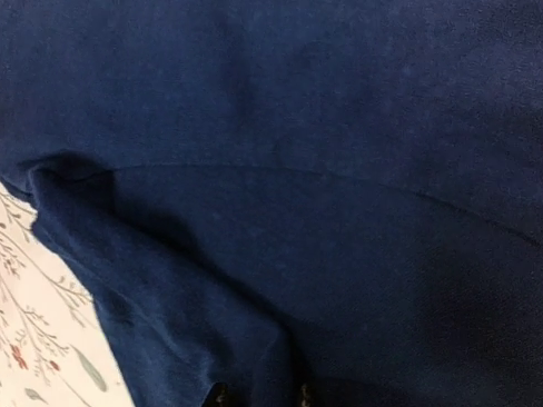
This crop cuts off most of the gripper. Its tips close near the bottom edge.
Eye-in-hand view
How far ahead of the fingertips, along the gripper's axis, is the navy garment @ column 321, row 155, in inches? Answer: 0.7 inches.
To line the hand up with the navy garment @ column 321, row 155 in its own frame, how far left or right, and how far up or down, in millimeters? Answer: 13 millimeters to the right; 61 millimeters up.
